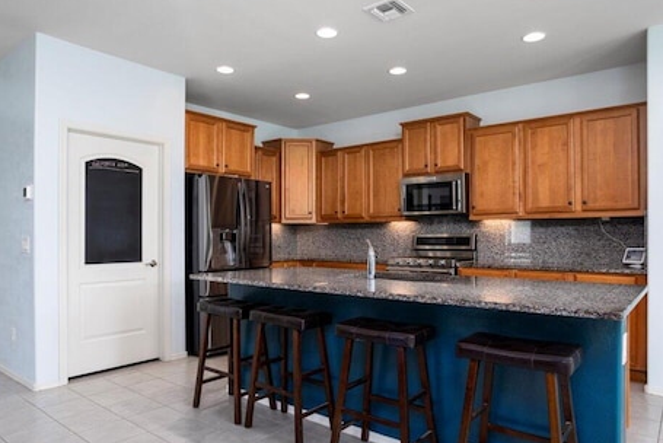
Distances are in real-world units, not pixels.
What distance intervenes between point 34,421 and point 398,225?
4.16 metres

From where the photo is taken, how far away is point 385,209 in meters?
5.61

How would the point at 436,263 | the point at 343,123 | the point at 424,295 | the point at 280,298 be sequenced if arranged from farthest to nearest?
1. the point at 343,123
2. the point at 436,263
3. the point at 280,298
4. the point at 424,295

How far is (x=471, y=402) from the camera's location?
191cm

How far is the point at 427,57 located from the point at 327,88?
1.20 m

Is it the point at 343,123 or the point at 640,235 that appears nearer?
the point at 640,235

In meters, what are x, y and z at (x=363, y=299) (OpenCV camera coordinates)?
(0.18, 0.45, 2.71)

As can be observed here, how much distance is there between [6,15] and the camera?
3.21 m

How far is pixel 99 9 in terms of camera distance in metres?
3.14

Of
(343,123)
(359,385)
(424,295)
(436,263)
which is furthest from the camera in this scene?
(343,123)

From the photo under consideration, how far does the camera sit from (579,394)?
1.98 metres

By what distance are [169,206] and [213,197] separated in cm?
48

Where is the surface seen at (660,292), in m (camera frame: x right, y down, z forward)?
(2.35, 0.51, 3.40)

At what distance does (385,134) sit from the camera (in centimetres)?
601

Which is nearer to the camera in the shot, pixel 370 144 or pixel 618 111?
pixel 618 111

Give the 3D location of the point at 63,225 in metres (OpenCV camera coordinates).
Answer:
(-2.07, 0.03, 3.65)

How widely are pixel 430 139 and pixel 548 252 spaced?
1666mm

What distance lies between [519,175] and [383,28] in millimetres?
2060

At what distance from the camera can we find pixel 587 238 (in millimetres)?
4492

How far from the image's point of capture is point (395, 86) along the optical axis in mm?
4901

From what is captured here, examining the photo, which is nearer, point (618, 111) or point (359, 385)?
point (359, 385)

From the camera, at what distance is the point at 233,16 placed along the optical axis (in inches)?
130

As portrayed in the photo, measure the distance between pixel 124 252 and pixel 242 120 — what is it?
2705mm
